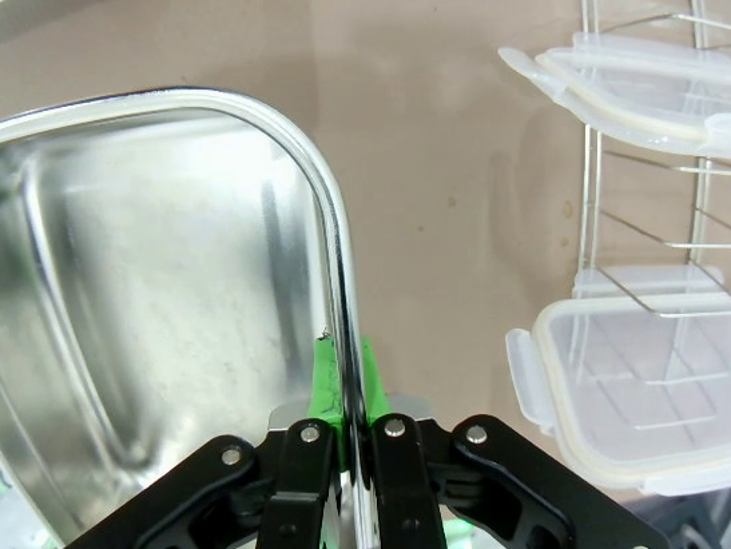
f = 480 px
Tell me if the point at 376,30 is beyond 400 mm from the camera.

no

Tell me if the point at 472,338 is beyond 200 mm from the camera.

yes

Tell me if the point at 468,154 is beyond 500 mm from the camera.

no

